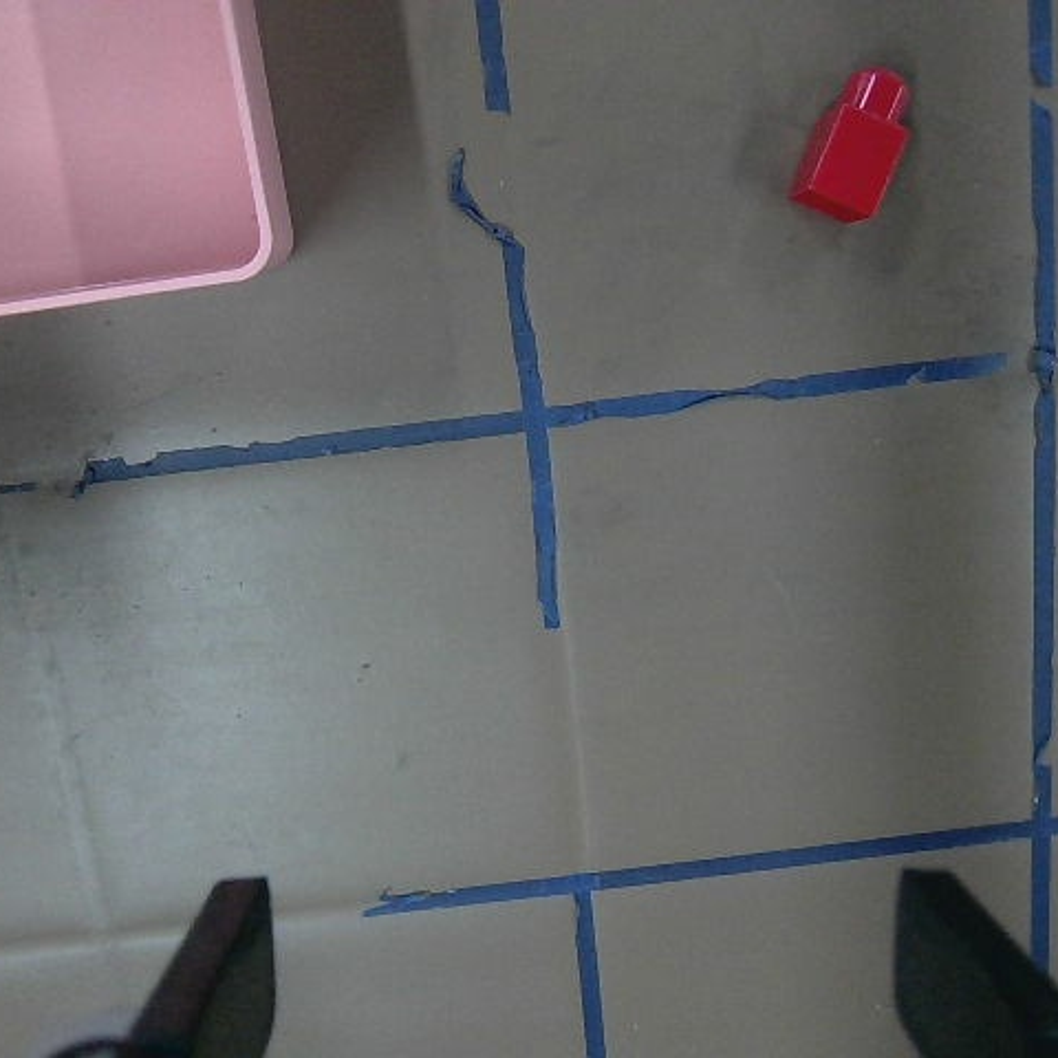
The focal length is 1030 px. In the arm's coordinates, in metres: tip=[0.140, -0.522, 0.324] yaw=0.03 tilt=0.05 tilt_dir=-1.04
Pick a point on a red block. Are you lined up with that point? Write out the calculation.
Red block: pixel (858, 142)
Going straight down, the gripper lands at: (513, 545)
Error right in the image ~ 0.145 m
Error up in the image ~ 0.173 m
Image right, in the arm's axes = (cos(yaw), sin(yaw)) = (cos(0.03), sin(0.03)) = (1.000, 0.030)
Image up, in the arm's axes = (-sin(yaw), cos(yaw)) = (-0.030, 1.000)
Move = error right * image right + error up * image up = 0.145 * (1.000, 0.030) + 0.173 * (-0.030, 1.000) = (0.140, 0.177) m
Goal = tip + move = (0.140, -0.522) + (0.140, 0.177) = (0.280, -0.345) m
Distance to move = sqrt(0.140**2 + 0.177**2) = 0.226 m
Lined up (within 0.02 m)? 0.226 >= 0.02, so no
